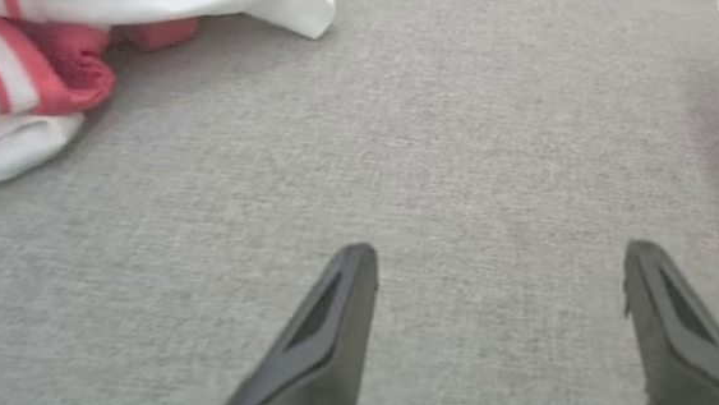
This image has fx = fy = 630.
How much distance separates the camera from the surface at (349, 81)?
24.3 cm
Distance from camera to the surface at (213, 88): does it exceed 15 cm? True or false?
True
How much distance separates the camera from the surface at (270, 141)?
21.7 cm
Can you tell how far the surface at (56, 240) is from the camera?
18.9 cm
